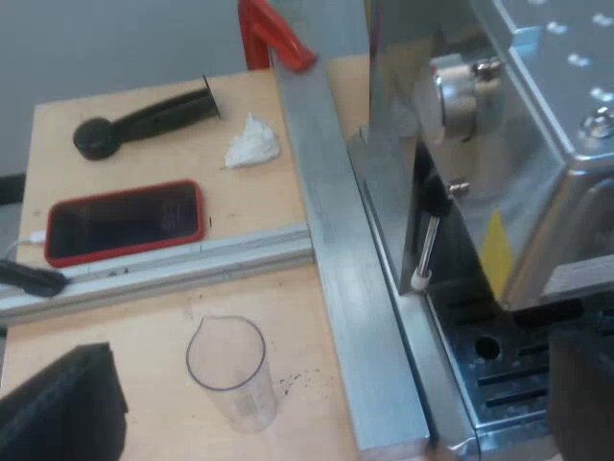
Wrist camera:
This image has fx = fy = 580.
Kindly provide the distance between the espresso machine at x=537, y=163 and the metal rail at x=336, y=240.
A) 1.331 meters
B) 2.799 meters
C) 0.301 meters
D) 0.633 meters
-> C
I want to know how far the espresso machine at x=537, y=163 is from the camera.
A) 0.206 meters
B) 0.131 meters
-> A
What's the spatial distance between the round knob at x=458, y=101 and the crumpled white tissue at x=251, y=144?
A) 0.222 meters
B) 0.132 meters
C) 0.376 meters
-> C
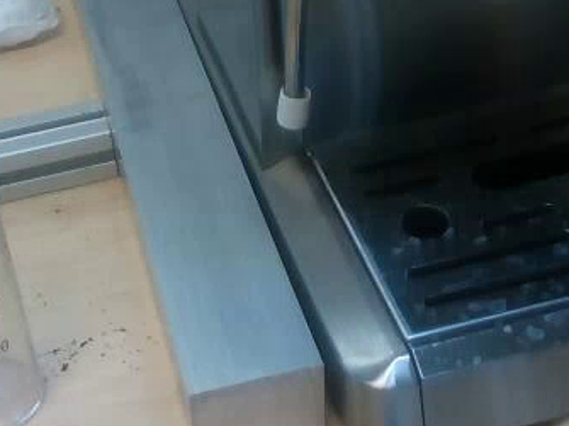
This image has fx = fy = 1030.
Kindly provide the distance between point x=206, y=28 and point x=223, y=126.
A) 0.078 meters
B) 0.037 meters
C) 0.008 meters
D) 0.017 meters
-> A
I want to know how far the long metal bar at x=179, y=223 is from the camera.
A) 0.722 meters
B) 1.228 meters
C) 0.425 meters
D) 0.250 meters
-> C
What's the spatial distance between the white crumpled tissue at x=12, y=12 and the long metal bar at x=179, y=223?
A) 0.245 meters
B) 0.127 meters
-> A
